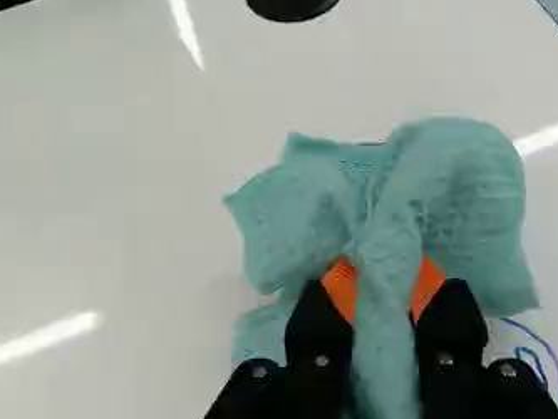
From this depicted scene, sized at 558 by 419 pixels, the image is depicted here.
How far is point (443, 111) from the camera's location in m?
0.28

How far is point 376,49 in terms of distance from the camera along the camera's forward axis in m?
0.32

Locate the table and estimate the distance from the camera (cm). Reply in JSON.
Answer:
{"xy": [32, 203], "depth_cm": 32.7}

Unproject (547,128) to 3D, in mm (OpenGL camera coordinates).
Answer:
(194, 60, -256)

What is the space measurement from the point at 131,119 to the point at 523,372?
1.048 feet

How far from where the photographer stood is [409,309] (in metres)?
0.12

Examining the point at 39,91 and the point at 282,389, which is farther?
the point at 39,91

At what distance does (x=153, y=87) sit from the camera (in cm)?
35.3

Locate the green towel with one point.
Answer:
(459, 186)

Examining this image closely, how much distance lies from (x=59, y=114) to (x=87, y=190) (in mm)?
80

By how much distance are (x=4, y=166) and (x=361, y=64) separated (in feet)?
0.91

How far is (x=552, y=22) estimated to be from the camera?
0.29 m

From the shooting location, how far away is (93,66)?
377 millimetres

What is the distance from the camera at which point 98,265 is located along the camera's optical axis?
295 millimetres

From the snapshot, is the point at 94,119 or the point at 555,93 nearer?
the point at 555,93

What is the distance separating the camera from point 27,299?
29.5cm

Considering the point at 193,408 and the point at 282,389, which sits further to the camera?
the point at 193,408

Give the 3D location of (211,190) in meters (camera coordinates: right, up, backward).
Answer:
(-0.044, 0.014, -0.299)

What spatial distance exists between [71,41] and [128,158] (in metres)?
0.14
